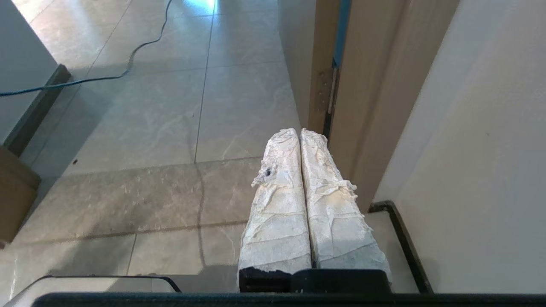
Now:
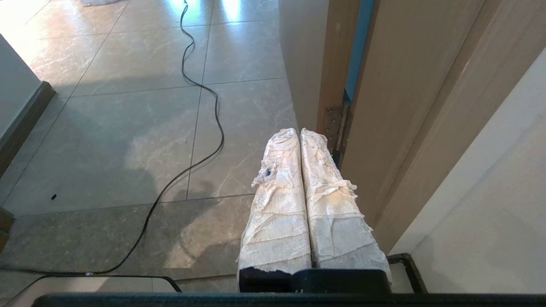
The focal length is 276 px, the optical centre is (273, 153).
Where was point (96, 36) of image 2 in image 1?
[105, 26]
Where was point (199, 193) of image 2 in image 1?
[206, 157]
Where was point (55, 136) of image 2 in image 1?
[72, 112]
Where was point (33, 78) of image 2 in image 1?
[51, 60]
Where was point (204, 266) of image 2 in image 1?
[211, 215]
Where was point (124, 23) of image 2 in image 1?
[131, 15]
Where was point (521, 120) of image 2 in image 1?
[467, 60]
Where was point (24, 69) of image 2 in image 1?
[43, 51]
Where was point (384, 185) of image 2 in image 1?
[364, 122]
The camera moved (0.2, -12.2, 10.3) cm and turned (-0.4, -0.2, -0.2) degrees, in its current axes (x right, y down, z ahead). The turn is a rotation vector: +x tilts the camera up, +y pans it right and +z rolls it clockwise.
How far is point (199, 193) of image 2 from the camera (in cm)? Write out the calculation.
In image 1: (206, 157)
Lens distortion: small
With the camera's turn undone = (206, 157) rotated by (0.4, 0.2, 0.2) degrees = (207, 155)
Shift in y = 155 - 193 = -38 px
Pixels from centre = 155 - 153 = 2 px
Depth = (focal length * move down - pixels from centre * move ahead) / shift = (276 * (-12.2) - 2 * 10.3) / (-38) = (-3367.2 - 20.6) / (-38) = -3387.8 / (-38) = 89.2 cm
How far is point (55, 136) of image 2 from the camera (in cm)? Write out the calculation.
In image 1: (72, 112)
Lens distortion: small
With the camera's turn undone = (72, 112) rotated by (0.4, 0.2, 0.2) degrees = (73, 109)
Shift in y = 109 - 136 = -27 px
Pixels from centre = 109 - 153 = -44 px
Depth = (focal length * move down - pixels from centre * move ahead) / shift = (276 * (-12.2) - (-44) * 10.3) / (-27) = (-3367.2 - (-453.2)) / (-27) = -2914 / (-27) = 107.9 cm
